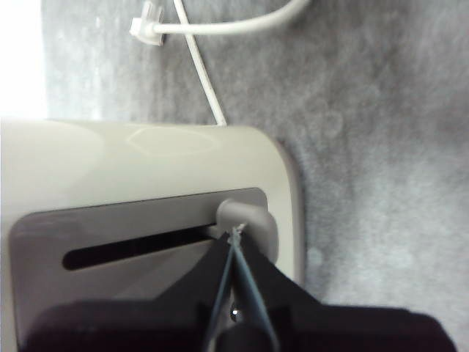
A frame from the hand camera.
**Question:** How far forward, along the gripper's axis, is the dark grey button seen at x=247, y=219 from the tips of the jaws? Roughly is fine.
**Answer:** Approx. 1 cm.

